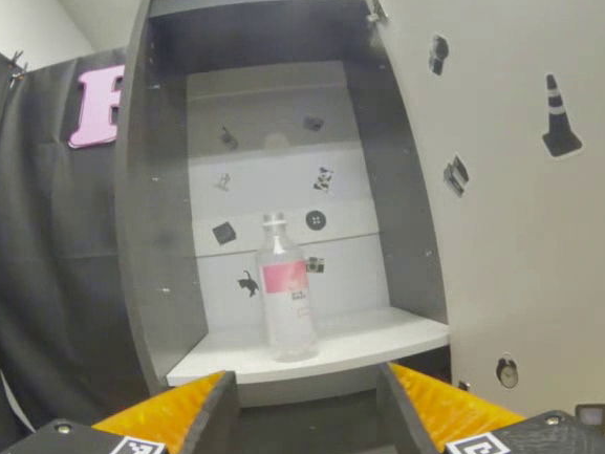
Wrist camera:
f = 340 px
[INFO] distant one of the upright bottle located at (286, 290), the spot at pixel (331, 188): spot at pixel (331, 188)
[INFO] range to the cabinet shelf located at (363, 342) (centimeters): 43.9
[INFO] sensor-to-spot at pixel (433, 89) distance (centimeters): 32.2
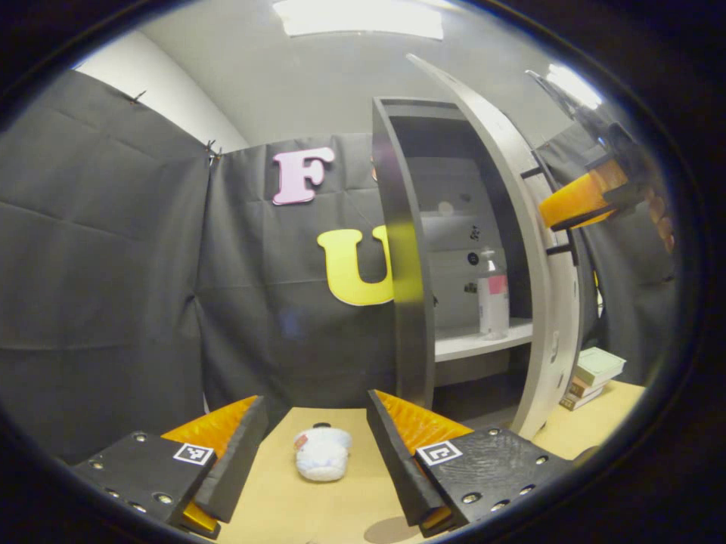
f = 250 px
[INFO] distant one of the bottle located at (493, 294), the spot at pixel (376, 166): spot at pixel (376, 166)
[INFO] range to the spot at pixel (324, 335) (centimeters): 85.2
[INFO] sensor-to-spot at pixel (378, 108) distance (centimeters): 46.4
